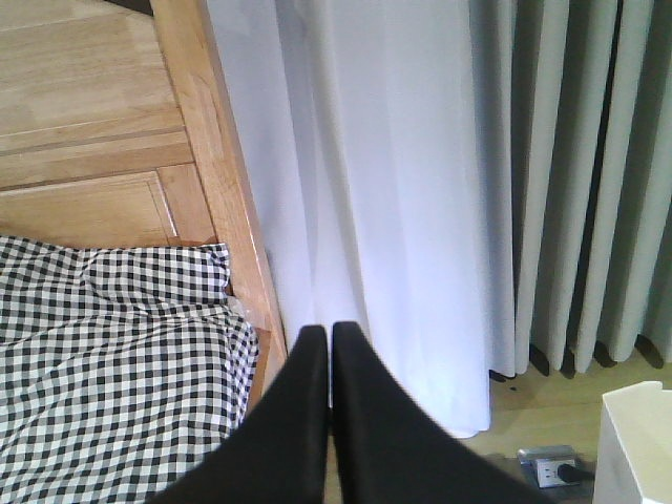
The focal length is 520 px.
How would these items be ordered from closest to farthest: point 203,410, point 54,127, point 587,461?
point 203,410 < point 54,127 < point 587,461

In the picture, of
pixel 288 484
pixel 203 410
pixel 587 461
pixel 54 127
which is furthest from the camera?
pixel 587 461

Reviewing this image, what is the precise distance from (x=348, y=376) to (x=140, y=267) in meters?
0.83

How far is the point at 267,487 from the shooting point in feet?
0.20

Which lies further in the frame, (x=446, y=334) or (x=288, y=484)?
(x=446, y=334)

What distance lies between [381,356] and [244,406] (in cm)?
33.7

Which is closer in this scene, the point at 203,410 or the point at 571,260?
the point at 203,410

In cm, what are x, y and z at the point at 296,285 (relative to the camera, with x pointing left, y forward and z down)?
(5.4, 101.4, 10.9)

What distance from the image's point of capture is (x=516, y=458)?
44.54 inches

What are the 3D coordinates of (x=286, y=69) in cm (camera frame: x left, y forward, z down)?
(6.6, 89.5, -27.4)

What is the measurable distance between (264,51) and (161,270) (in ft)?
1.33

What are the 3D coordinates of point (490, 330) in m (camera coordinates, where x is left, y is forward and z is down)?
(-0.384, 1.206, 0.233)

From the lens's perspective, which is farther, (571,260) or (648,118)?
(571,260)

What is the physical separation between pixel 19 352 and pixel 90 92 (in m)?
0.38

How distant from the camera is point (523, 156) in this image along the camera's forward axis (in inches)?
40.24

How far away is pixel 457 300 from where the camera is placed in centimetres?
100.8

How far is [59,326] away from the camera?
776 mm

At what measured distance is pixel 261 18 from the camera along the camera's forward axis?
0.86 m

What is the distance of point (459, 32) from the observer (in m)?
0.82

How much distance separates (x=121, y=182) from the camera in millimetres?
843

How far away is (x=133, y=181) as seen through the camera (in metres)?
0.84

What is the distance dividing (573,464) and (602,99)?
72.4 centimetres

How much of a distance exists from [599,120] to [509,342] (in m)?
0.54
